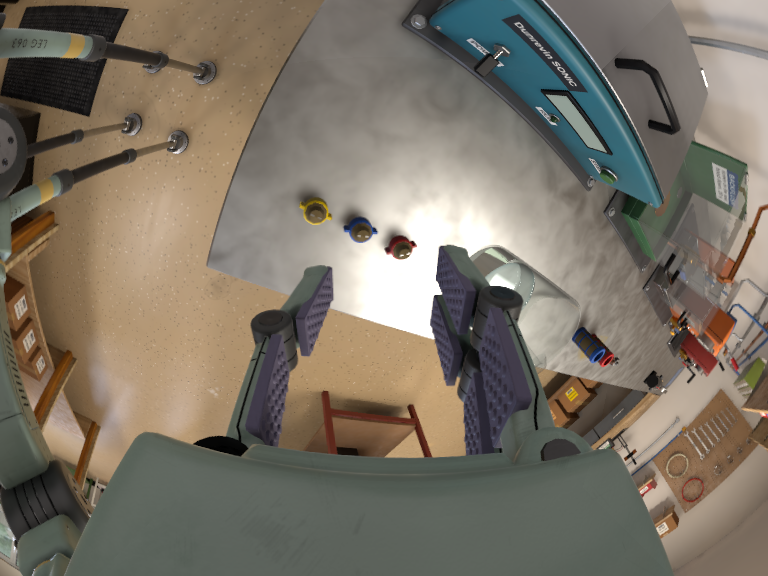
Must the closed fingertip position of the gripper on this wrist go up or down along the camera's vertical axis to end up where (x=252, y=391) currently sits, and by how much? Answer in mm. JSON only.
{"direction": "down", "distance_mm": 20}

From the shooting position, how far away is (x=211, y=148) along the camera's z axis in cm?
94.0

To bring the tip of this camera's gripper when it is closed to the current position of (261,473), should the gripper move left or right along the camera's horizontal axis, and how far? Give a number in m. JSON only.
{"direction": "left", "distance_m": 0.016}

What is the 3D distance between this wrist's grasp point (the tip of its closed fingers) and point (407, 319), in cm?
30.2

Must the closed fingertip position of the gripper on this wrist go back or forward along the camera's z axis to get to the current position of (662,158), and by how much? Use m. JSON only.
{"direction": "forward", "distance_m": 0.065}

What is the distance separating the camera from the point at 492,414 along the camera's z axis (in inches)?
2.48

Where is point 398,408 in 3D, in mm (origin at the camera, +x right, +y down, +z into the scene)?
(113, 937, 2158)

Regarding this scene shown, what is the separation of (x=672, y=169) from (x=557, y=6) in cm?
24.7

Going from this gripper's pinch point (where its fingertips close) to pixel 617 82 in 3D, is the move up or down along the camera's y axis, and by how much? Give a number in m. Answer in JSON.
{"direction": "up", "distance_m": 0.177}

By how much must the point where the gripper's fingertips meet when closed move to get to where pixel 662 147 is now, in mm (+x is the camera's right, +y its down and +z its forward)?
(300, -157, 58)

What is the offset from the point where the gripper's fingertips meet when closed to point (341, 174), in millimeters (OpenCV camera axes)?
(-45, -126, 164)

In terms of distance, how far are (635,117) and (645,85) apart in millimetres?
40

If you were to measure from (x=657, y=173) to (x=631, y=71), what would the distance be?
124 mm

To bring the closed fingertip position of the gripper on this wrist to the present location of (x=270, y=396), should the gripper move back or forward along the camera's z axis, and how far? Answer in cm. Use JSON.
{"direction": "back", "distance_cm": 6.3}

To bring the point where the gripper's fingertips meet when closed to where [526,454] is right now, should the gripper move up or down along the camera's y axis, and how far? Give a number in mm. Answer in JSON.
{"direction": "down", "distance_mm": 21}

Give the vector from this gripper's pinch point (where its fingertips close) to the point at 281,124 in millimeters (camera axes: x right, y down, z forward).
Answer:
(-102, -169, 120)

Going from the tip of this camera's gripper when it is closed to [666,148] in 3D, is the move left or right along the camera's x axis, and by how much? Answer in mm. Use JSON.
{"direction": "right", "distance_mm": 311}

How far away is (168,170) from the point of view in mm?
927

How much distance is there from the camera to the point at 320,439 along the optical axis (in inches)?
72.55

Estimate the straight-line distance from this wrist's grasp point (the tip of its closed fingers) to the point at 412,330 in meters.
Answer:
0.32
